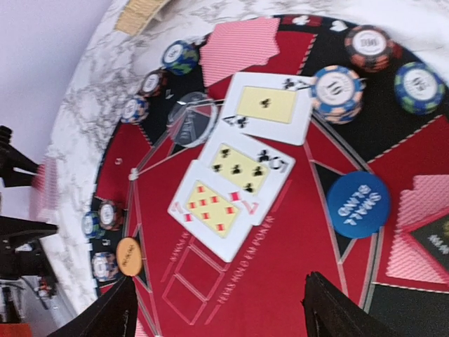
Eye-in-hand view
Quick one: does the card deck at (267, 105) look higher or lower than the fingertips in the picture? In the picture, the card deck at (267, 105) appears higher than the fingertips.
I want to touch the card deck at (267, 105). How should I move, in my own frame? You'd move 44 millimetres right, 44 millimetres up and 154 millimetres forward.
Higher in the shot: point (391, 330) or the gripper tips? The gripper tips are higher in the shot.
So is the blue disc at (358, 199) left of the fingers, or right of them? For the blue disc at (358, 199), it's right.
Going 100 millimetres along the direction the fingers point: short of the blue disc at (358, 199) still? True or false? false
